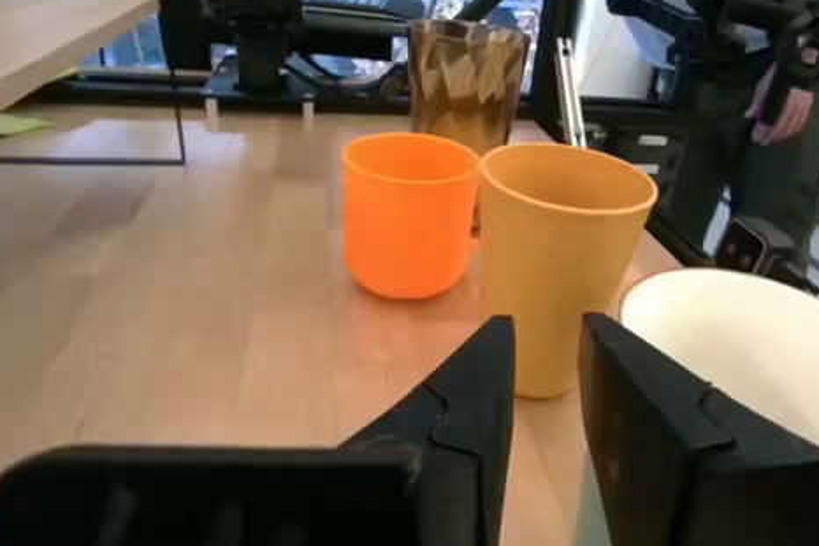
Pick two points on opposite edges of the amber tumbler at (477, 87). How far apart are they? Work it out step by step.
Actual size ≈ 8.4 cm
Opposite edges: (410, 75), (519, 95)
Apparent size = sqrt((519 - 410)^2 + (95 - 75)^2) = 111 px
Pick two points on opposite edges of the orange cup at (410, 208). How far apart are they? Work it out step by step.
Actual size ≈ 10.4 cm
Opposite edges: (410, 134), (410, 297)
Apparent size = 297 - 134 = 163 px
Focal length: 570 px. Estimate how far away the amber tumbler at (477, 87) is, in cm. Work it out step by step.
Distance = focal length * actual size / apparent size = 570 * 8.4 / 111 = 43.1 cm
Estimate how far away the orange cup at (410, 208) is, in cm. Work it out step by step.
Distance = focal length * actual size / apparent size = 570 * 10.4 / 163 = 36.4 cm
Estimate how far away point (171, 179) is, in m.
0.489
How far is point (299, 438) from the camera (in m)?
0.265
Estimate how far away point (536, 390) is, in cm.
30.0
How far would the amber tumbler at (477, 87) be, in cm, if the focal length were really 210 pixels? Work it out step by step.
Distance = focal length * actual size / apparent size = 210 * 8.4 / 111 = 15.9 cm
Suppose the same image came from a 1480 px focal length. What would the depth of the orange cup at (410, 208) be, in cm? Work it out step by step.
Distance = focal length * actual size / apparent size = 1480 * 10.4 / 163 = 94.4 cm
